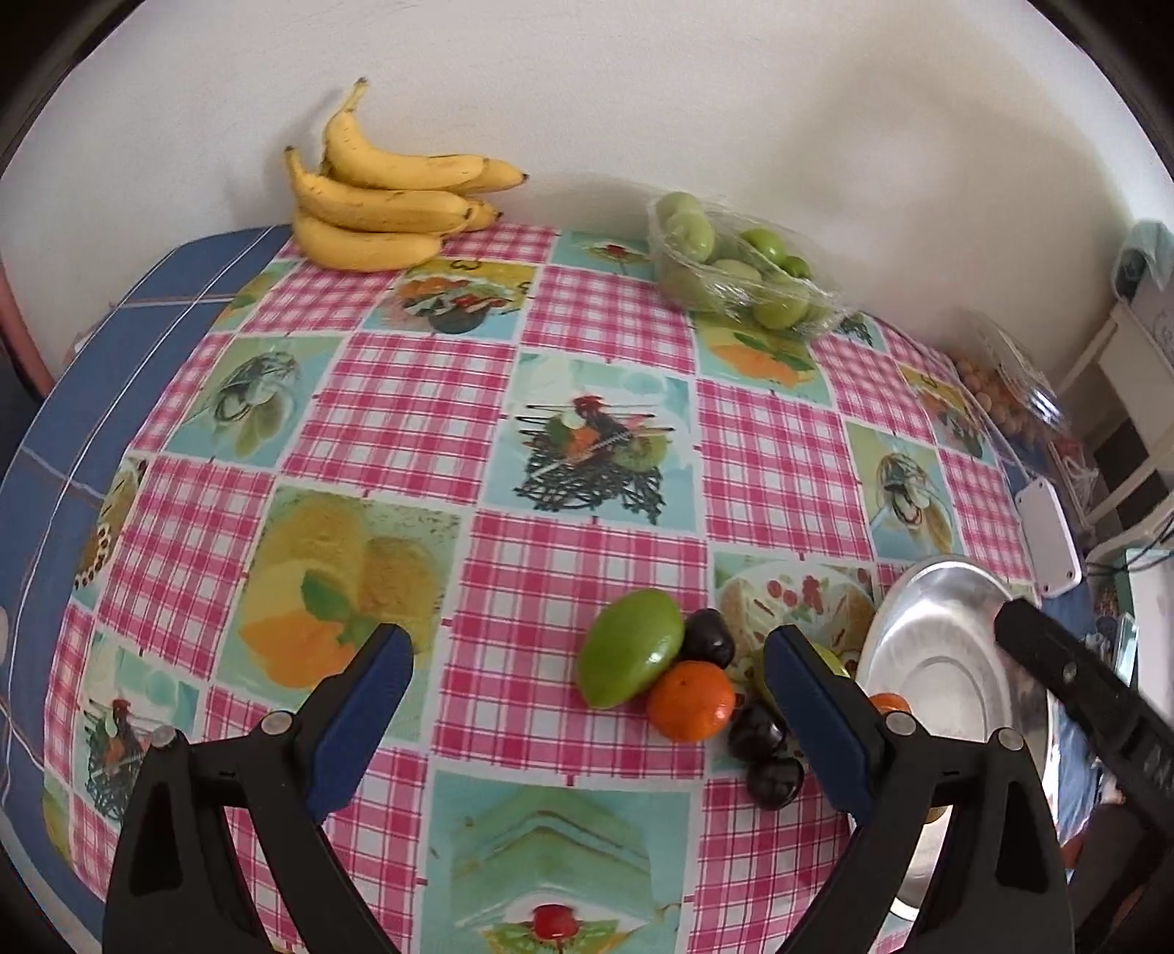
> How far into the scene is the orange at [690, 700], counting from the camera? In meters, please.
0.168 m.
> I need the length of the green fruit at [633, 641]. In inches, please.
Estimated 2.2 in.
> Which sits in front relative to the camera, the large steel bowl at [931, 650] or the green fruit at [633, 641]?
The green fruit is closest.
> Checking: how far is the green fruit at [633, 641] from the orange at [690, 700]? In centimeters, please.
Around 3.5 cm.
